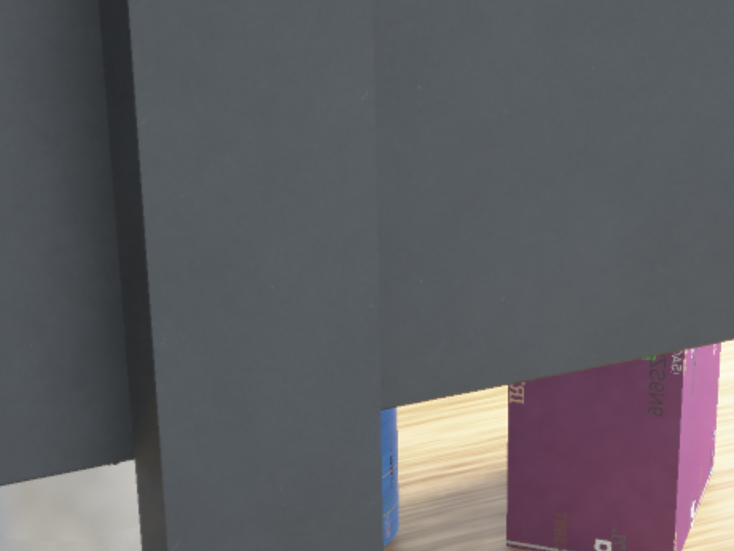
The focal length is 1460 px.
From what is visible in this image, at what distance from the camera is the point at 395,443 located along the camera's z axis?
1.906 feet

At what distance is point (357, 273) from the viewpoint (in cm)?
33.8

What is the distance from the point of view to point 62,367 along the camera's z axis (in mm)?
343

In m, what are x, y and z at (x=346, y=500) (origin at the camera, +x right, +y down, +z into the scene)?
(-0.005, 0.055, 0.354)

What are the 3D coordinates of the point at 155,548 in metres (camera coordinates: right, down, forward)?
(-0.051, 0.066, 0.349)

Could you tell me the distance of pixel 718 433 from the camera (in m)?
0.69

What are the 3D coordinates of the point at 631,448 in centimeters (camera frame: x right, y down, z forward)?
(10.1, 6.6, 55.9)

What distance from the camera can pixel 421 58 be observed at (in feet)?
1.18

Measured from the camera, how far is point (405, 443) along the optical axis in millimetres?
690

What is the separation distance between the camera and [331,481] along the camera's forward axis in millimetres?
351

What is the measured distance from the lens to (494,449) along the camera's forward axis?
681 mm

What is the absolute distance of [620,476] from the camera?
1.850 ft
